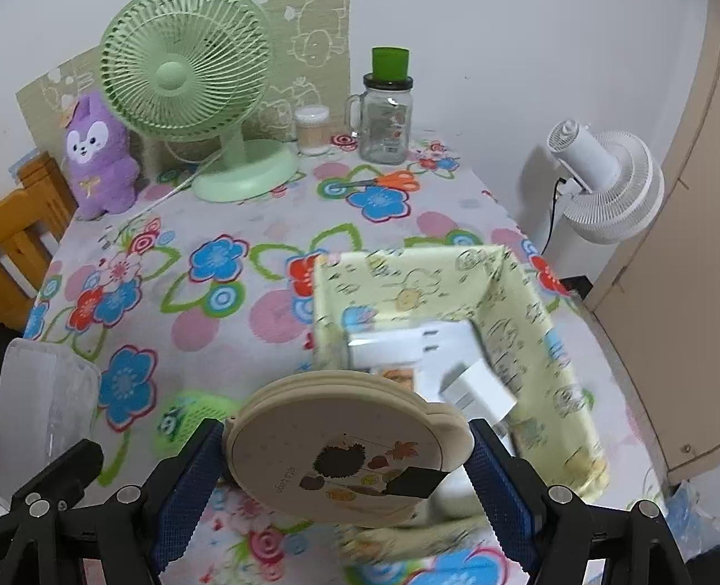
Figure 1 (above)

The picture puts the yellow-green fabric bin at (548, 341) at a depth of 204 mm.
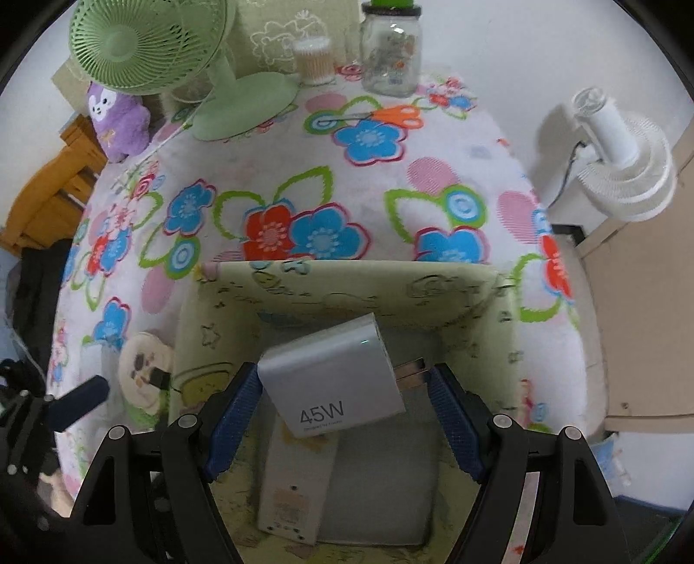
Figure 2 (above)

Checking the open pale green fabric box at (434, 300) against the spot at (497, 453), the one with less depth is the spot at (497, 453).
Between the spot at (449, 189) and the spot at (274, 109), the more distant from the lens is the spot at (274, 109).
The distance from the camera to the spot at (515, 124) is 443 mm.
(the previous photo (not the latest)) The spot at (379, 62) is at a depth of 410 mm.
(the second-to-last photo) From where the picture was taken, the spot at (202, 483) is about 82 mm away.
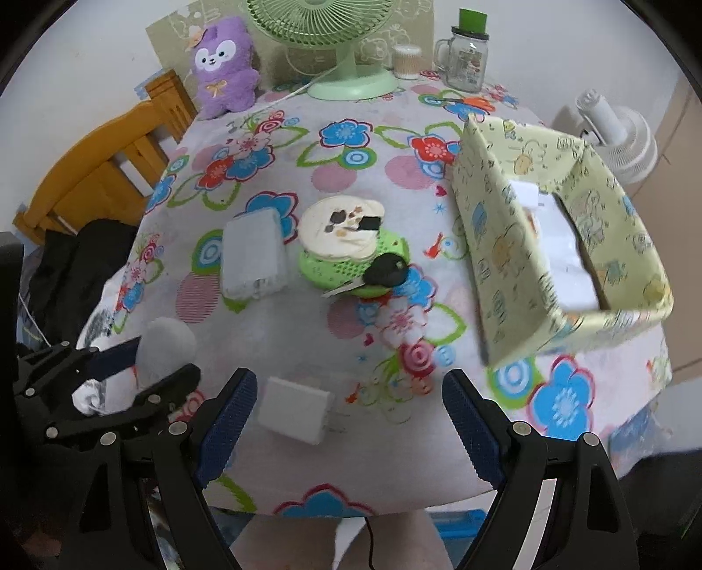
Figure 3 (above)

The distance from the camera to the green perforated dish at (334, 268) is 234 mm.
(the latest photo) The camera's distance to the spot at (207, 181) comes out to 323 mm.
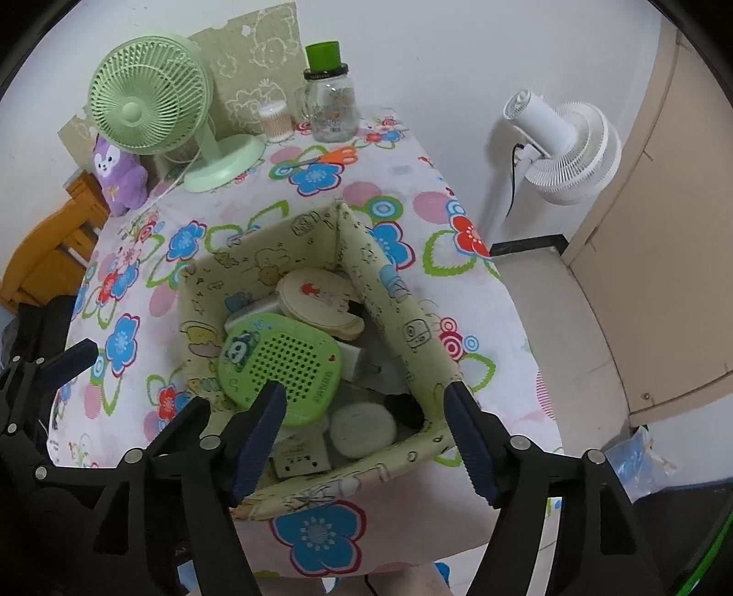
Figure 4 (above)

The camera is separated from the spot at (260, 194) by 386 mm.
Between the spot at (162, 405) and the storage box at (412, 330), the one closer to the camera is the storage box at (412, 330).
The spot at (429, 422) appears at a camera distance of 191 mm.
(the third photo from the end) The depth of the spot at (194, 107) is 347 mm.
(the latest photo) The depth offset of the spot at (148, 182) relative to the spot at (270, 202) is 110 mm.
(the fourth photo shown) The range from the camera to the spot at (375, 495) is 205 mm.
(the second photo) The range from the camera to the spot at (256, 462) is 158 mm.
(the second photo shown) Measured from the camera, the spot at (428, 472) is 157 mm away.
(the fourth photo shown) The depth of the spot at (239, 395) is 180 mm.
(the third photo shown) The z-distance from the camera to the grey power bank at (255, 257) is 222 mm.
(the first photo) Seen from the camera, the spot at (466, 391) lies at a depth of 236 mm.
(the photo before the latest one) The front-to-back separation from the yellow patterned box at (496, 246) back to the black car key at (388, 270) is 54 mm.
